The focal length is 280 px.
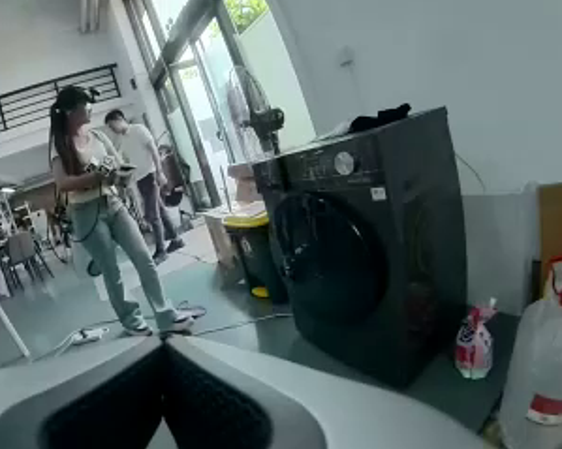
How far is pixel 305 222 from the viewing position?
3.550 ft

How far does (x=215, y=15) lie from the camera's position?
8.131 feet

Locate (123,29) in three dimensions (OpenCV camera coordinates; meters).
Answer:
(-2.597, -3.631, 3.911)

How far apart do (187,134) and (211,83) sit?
4.207 ft

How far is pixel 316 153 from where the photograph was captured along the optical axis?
0.915 m

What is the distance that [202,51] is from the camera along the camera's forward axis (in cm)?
305.2

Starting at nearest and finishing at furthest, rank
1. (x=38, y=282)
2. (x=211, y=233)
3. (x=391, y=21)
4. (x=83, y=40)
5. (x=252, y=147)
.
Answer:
(x=391, y=21) < (x=252, y=147) < (x=211, y=233) < (x=38, y=282) < (x=83, y=40)

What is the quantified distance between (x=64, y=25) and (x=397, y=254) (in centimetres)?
660.7

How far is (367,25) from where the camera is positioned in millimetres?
1336

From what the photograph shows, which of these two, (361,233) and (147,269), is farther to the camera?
(147,269)

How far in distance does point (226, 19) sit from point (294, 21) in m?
1.277

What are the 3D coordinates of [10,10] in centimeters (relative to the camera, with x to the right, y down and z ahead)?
(-475.5, -424.9, 283.9)

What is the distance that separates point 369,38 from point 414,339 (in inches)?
53.53

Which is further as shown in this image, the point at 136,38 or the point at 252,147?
the point at 136,38

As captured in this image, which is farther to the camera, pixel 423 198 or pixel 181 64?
pixel 181 64

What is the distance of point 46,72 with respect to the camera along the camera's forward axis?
3.709 metres

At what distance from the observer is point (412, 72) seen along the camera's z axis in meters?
1.306

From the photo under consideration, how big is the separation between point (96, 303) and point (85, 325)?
0.435 meters

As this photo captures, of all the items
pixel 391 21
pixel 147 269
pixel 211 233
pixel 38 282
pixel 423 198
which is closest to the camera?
pixel 423 198

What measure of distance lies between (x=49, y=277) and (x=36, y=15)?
517.8 centimetres

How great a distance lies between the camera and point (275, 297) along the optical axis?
68.72 inches

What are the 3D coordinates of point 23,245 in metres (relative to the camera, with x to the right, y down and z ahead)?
(-3.454, 0.370, 2.821)

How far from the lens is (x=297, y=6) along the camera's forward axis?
5.078 ft
